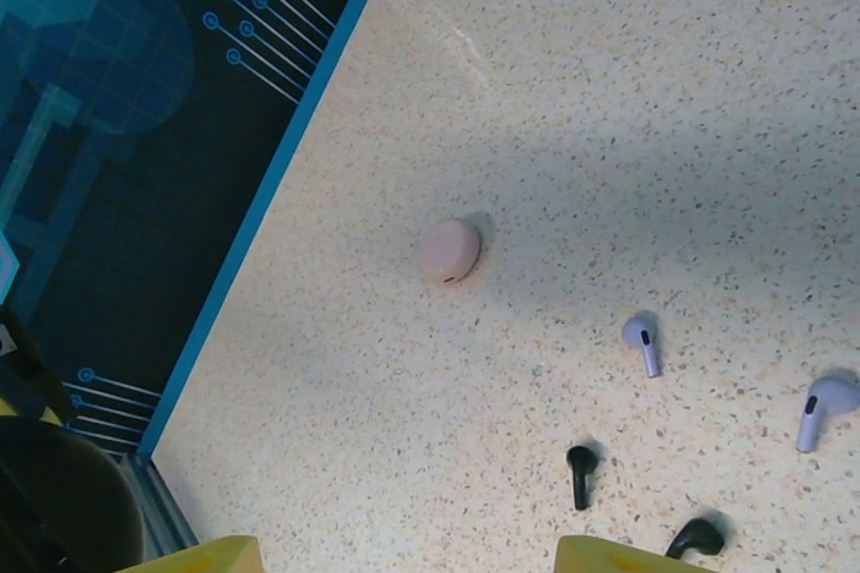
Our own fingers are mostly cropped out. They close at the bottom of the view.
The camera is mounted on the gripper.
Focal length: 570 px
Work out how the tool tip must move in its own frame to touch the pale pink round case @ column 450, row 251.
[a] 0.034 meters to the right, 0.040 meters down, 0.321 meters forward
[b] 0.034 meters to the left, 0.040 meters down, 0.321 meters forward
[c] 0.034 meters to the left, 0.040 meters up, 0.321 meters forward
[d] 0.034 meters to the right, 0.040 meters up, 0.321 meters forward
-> a
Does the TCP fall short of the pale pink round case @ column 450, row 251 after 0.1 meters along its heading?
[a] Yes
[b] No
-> a
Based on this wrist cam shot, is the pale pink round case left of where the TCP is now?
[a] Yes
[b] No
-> b
